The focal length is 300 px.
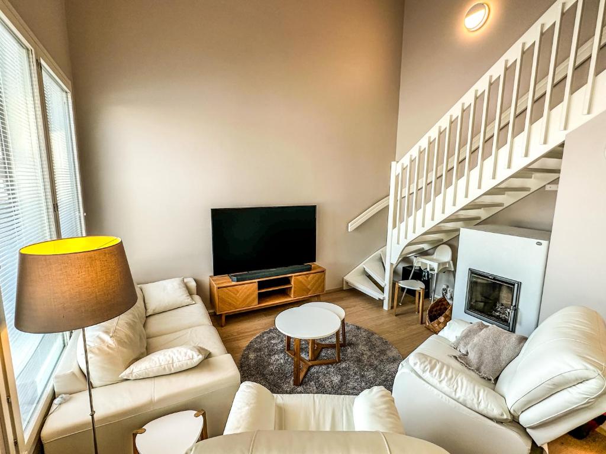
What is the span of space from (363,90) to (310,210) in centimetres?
180

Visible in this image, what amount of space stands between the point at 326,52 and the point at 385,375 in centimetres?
364

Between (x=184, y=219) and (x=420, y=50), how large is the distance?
3.76 m

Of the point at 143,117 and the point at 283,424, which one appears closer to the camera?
the point at 283,424

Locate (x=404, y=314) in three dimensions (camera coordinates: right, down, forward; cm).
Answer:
(122, 105, 363)

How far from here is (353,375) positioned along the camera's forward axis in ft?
8.15

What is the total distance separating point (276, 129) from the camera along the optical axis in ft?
11.8

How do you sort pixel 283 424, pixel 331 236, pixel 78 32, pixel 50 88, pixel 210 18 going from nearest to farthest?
pixel 283 424 → pixel 50 88 → pixel 78 32 → pixel 210 18 → pixel 331 236

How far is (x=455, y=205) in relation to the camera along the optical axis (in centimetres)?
291

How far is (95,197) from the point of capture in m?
2.88

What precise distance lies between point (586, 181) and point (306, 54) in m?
3.02

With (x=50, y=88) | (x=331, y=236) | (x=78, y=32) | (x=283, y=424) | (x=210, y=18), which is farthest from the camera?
(x=331, y=236)

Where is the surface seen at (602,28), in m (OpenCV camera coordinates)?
(2.06, -1.37, 2.08)

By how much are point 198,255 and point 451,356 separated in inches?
103

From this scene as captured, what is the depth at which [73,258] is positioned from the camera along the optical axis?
1023 mm

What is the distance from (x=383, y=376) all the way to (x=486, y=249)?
5.26 ft

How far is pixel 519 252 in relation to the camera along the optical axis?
8.93 feet

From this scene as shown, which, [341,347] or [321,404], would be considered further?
[341,347]

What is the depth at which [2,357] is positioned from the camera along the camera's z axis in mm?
1063

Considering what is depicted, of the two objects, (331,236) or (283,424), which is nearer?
(283,424)

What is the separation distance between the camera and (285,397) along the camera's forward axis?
5.35 feet

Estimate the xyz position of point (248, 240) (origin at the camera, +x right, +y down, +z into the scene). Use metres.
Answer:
(-0.63, 0.16, 3.50)

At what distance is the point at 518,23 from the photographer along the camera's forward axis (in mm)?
3158
